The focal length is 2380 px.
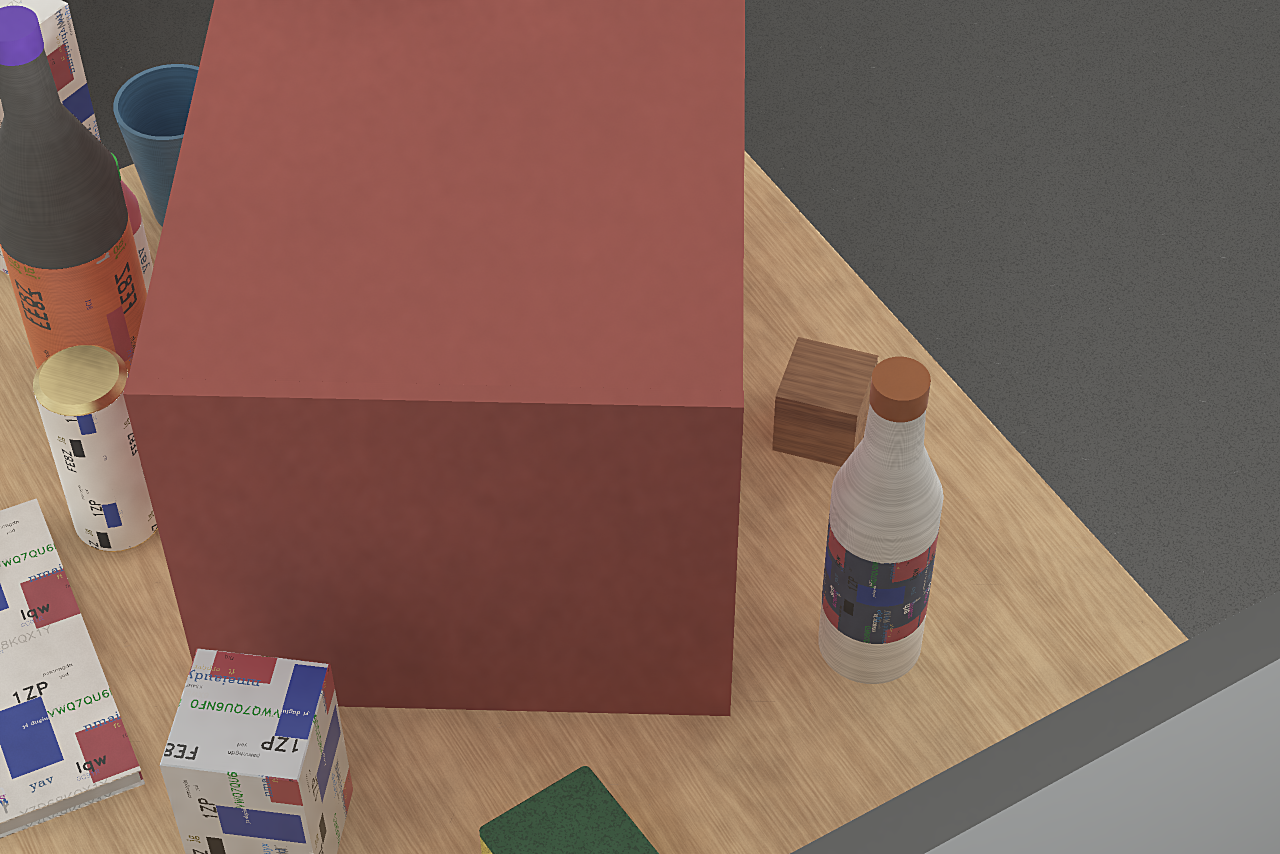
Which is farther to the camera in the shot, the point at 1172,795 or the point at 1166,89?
the point at 1166,89

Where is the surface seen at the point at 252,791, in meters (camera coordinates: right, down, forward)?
(-0.195, 0.183, 1.195)

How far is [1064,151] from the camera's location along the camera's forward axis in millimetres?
2855

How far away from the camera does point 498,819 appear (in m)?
1.270

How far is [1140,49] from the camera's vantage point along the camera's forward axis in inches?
117.11

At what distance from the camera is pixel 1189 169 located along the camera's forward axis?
2834 millimetres

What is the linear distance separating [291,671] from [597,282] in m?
0.255

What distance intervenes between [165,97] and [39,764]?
0.486 meters

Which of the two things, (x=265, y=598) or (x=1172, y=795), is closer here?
(x=1172, y=795)

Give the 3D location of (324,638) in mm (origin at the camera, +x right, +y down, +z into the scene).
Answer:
(-173, 116, 1306)

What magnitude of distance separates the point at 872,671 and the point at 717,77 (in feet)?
1.138

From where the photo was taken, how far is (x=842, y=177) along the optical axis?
282.8 centimetres

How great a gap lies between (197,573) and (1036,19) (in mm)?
1988

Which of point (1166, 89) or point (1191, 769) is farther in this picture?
point (1166, 89)

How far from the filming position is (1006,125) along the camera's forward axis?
113.60 inches

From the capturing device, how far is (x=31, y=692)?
4.419 ft

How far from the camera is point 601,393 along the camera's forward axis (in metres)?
1.153
